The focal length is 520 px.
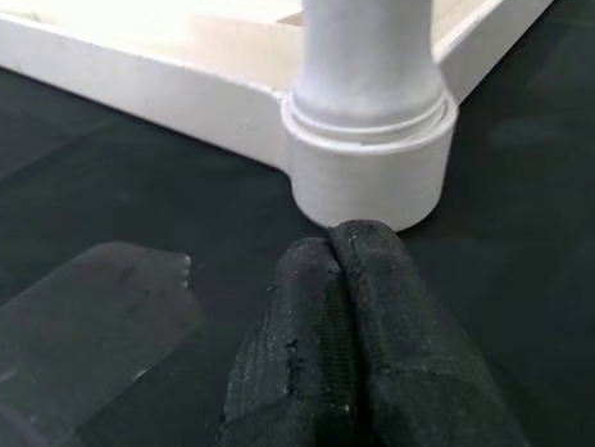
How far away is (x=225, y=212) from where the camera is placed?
0.577 feet

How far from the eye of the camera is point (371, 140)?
0.135 metres

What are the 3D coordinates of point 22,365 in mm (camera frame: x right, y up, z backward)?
(-70, -36, -135)

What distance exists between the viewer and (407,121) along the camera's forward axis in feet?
0.440

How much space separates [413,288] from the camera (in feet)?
0.237

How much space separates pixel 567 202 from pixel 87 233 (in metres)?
0.155

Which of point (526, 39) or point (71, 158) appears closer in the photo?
point (71, 158)

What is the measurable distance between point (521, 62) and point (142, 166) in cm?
17.7

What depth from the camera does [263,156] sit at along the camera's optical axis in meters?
0.184

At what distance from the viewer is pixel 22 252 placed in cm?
16.9

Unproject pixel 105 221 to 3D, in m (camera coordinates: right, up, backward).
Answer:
(-0.065, 0.001, -0.179)

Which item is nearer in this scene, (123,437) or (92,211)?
(123,437)

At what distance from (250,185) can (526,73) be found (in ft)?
0.453

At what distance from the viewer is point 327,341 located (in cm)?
6.5

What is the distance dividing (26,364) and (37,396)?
0.012 metres

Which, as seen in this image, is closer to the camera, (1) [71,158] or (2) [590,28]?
(1) [71,158]

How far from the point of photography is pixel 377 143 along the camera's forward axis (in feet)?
0.445

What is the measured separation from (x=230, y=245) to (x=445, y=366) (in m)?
0.110

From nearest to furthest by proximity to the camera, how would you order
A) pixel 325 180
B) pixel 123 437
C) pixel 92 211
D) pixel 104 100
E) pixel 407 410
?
pixel 407 410, pixel 123 437, pixel 325 180, pixel 92 211, pixel 104 100

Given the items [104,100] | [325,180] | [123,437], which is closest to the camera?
[123,437]

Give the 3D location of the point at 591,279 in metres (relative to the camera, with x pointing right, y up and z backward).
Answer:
(0.079, -0.015, -0.139)

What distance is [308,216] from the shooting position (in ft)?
0.532
